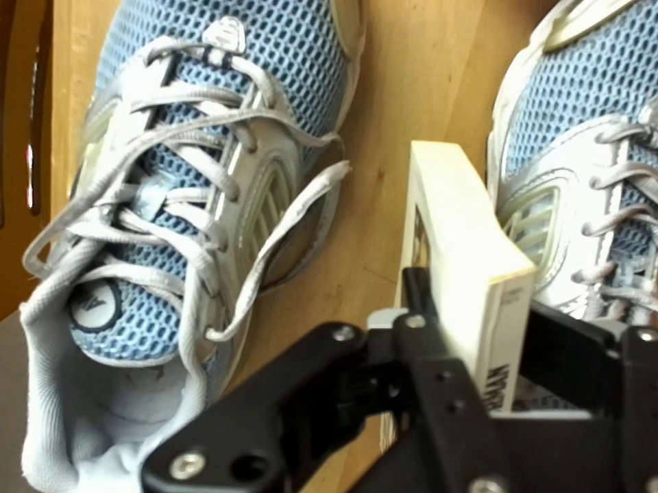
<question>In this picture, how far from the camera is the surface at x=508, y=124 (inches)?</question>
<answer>8.8 inches</answer>
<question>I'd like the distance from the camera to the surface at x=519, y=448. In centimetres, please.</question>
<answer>8.6 centimetres</answer>
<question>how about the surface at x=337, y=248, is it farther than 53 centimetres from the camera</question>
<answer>nope</answer>
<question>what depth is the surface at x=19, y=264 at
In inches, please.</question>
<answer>19.2 inches</answer>
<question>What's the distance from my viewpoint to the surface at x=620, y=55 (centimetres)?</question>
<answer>18.2 centimetres</answer>
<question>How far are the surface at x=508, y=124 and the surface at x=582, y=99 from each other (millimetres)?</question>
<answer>37 millimetres</answer>
